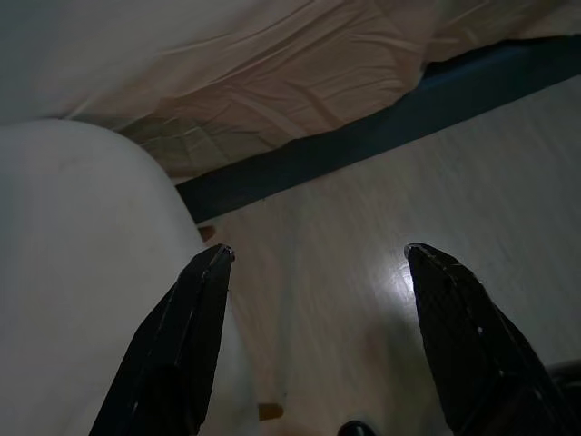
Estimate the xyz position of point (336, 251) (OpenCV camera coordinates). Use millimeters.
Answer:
(80, 77, 726)

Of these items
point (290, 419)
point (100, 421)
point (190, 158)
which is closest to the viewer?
point (100, 421)

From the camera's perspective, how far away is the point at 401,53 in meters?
0.445

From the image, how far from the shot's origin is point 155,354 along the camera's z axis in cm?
6.9

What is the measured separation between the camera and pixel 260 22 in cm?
36.5

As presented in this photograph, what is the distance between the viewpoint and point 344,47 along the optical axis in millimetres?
419

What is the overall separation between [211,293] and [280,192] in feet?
2.247

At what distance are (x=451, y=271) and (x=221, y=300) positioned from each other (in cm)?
6.0

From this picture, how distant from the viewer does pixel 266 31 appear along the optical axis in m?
0.371

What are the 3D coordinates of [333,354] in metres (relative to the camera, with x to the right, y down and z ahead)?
(0.070, 0.262, 0.677)

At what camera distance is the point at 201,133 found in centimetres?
47.0

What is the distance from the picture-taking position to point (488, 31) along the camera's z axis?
51.2 centimetres

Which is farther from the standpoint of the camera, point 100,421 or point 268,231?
point 268,231

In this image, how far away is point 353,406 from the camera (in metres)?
0.651

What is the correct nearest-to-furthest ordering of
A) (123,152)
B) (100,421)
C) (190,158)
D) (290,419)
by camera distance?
(100,421), (123,152), (190,158), (290,419)

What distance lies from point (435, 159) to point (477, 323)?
0.735 metres

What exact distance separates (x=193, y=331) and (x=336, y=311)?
25.50 inches

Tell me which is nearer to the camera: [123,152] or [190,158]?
[123,152]

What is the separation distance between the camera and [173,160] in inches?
19.54

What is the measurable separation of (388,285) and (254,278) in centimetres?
25.8

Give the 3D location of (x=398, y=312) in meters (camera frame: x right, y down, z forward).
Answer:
(0.191, 0.186, 0.682)

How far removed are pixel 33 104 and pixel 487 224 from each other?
73.3 cm
